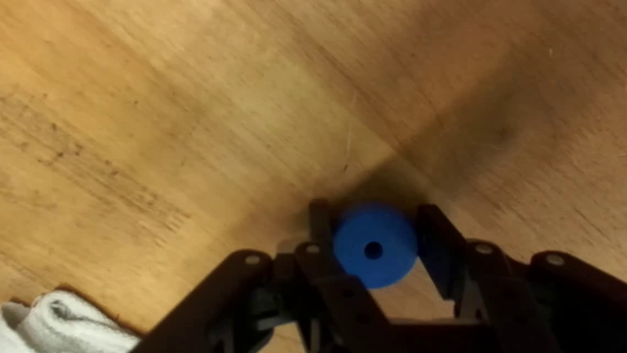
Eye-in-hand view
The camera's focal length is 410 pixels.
- Tell me how far into the scene the cloth at 51,332 sits, measured from the camera.
- 7.2 inches.
- What's farther from the viewpoint: the surface at 343,199 or the surface at 262,281?
- The surface at 343,199.
- Is the surface at 84,178 in excess of 3 inches from the lens? Return a boolean.
- True
- Give the depth of the surface at 74,133 relative to the camera.
- 6.5 inches.
- Depth to the blue disc at 373,265, please.
- 6.5 inches.
- What's the range from the camera to the surface at 141,177?
- 6.7 inches.
- How far into the scene is the surface at 90,211, counting from the camera?
- 6.9 inches.
- How far away does the surface at 8,143 sit from the point where this was shot?
- 6.5 inches.
